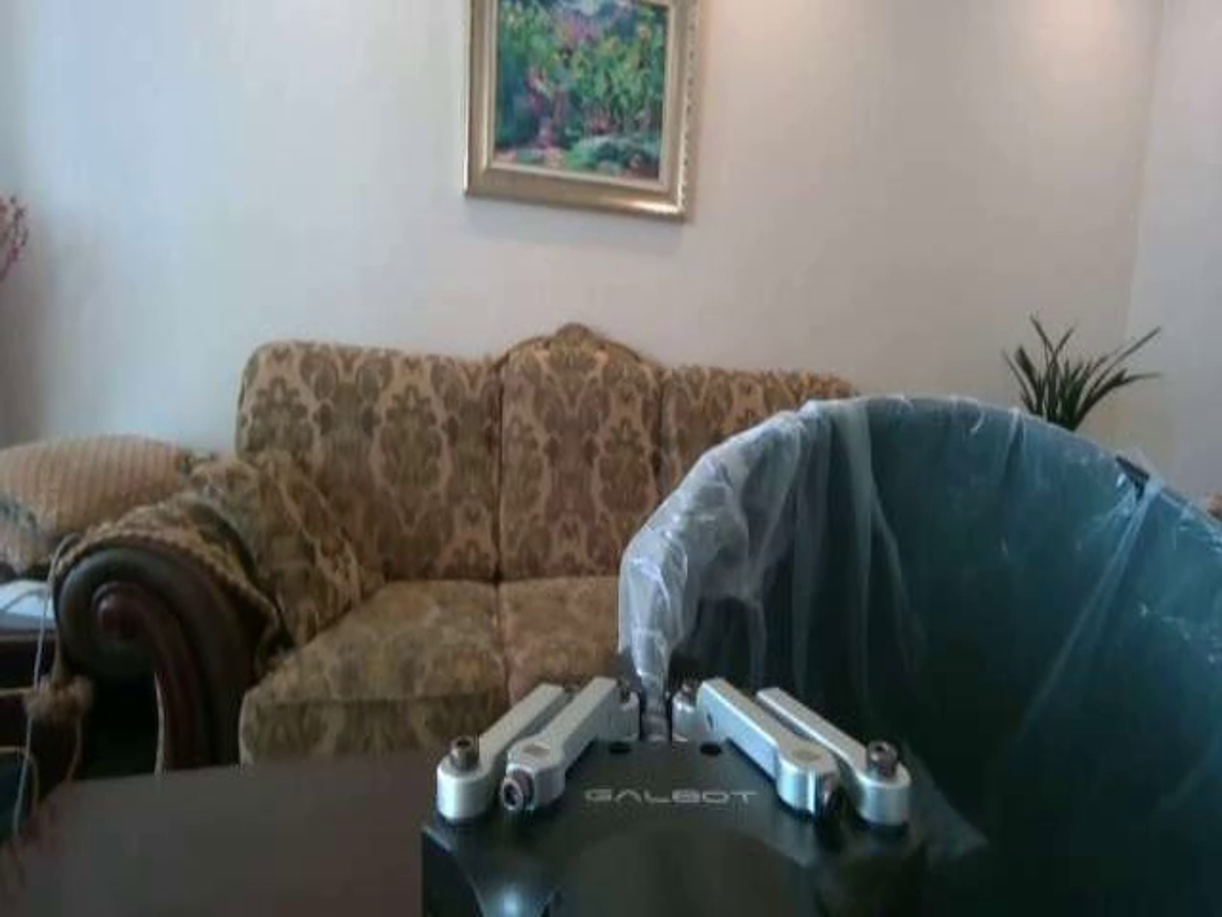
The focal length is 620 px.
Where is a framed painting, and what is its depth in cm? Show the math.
Pixel: (579, 85)
Opposite edges: (467, 104), (691, 110)
Apparent size = sqrt((691 - 467)^2 + (110 - 104)^2) = 224 px
Real size ≈ 80.4 cm
Distance = focal length * real size / apparent size = 620 * 80.4 / 224 = 222.5 cm
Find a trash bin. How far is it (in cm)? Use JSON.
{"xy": [951, 574], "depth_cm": 31.1}
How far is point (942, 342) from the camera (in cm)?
265.7
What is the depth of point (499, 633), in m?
1.56
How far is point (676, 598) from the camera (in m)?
0.25
